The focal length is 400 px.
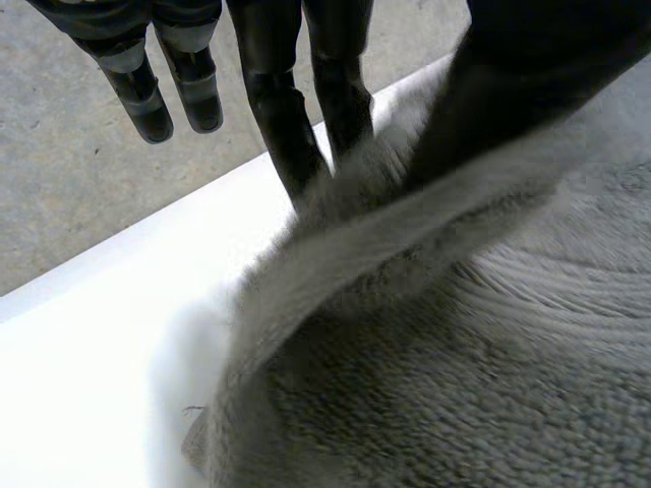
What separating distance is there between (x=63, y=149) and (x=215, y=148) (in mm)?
186

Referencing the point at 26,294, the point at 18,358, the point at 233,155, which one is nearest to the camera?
the point at 18,358

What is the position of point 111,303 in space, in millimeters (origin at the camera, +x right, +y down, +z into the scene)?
(-168, 44, 310)

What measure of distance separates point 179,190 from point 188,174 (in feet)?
0.086

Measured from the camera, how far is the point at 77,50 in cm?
46.2

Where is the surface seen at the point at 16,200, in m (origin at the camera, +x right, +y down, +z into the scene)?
(-0.357, -0.054, 0.456)

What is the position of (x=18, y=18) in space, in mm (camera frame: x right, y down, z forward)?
(-332, -247, 429)

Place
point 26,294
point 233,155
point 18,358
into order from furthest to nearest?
point 233,155
point 26,294
point 18,358

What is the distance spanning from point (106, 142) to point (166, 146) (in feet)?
0.237

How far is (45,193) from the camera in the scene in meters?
0.470

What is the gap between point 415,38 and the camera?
74.7 centimetres

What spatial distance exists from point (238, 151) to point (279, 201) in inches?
10.15

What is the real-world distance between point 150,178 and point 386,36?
1.568ft

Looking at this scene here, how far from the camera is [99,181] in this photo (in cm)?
49.9

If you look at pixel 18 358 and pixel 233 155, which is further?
pixel 233 155

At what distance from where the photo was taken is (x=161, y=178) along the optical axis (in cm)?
54.0

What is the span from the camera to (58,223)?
482mm

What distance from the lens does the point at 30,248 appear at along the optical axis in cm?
47.1

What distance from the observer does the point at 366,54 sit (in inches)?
27.16

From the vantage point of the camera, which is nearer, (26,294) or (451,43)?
(26,294)

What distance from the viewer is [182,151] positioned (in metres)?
0.550

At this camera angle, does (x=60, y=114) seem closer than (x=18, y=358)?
No

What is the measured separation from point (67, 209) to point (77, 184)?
3.4 centimetres
